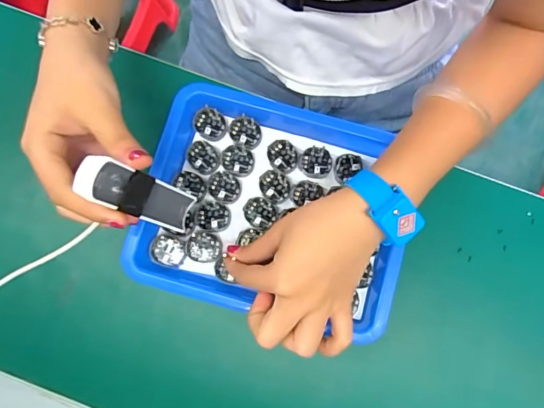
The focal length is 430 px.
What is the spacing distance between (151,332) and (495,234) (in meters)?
0.307

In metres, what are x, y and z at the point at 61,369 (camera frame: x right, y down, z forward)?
(-0.172, 0.136, 0.371)

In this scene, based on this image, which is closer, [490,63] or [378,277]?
[490,63]

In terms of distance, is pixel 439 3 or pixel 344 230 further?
pixel 439 3

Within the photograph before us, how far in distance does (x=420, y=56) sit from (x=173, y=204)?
0.294 metres

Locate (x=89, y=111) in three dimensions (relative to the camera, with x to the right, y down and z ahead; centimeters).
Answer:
(-11.3, -5.7, 27.8)

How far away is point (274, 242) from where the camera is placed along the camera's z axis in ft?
1.061

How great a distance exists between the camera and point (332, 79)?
42.7cm

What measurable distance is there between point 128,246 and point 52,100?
12.9cm

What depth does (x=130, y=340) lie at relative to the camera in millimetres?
374

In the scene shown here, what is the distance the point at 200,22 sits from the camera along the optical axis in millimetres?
511

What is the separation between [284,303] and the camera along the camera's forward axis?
0.994 feet

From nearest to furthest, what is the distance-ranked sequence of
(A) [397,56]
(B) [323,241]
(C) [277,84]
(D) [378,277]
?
1. (B) [323,241]
2. (D) [378,277]
3. (A) [397,56]
4. (C) [277,84]

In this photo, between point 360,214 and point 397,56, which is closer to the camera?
point 360,214

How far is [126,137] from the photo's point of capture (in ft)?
0.908

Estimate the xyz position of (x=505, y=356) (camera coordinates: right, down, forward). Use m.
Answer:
(0.196, 0.128, 0.352)

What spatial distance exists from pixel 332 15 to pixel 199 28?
0.641 ft

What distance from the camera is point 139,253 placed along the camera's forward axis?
1.187 feet

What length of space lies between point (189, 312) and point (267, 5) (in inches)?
11.02

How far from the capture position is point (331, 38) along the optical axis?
1.285ft

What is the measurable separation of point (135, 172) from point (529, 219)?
12.77 inches

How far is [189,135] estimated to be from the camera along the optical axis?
0.397 meters

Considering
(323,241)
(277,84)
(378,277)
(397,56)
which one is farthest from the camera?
(277,84)
